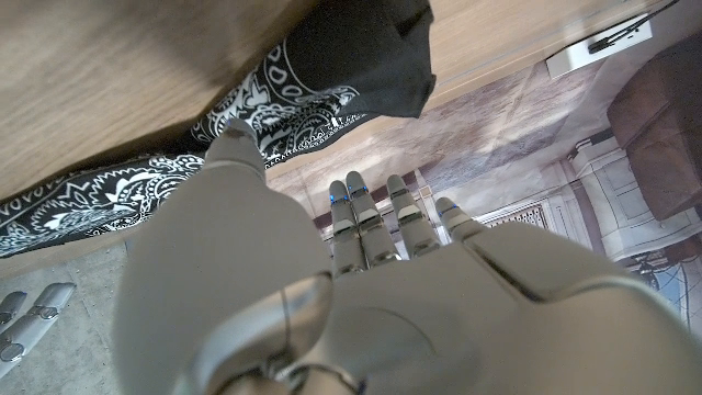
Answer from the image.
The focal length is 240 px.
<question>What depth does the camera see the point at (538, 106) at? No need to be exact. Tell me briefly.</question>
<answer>Approximately 57 centimetres.</answer>
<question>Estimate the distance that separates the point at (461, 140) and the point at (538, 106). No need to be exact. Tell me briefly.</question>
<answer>18 centimetres or so.</answer>
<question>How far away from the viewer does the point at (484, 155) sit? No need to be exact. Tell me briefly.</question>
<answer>That's 60 centimetres.</answer>
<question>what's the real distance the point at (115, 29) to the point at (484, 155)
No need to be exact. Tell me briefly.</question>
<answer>Just about 66 centimetres.</answer>
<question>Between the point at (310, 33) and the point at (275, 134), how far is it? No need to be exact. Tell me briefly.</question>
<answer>About 8 centimetres apart.</answer>
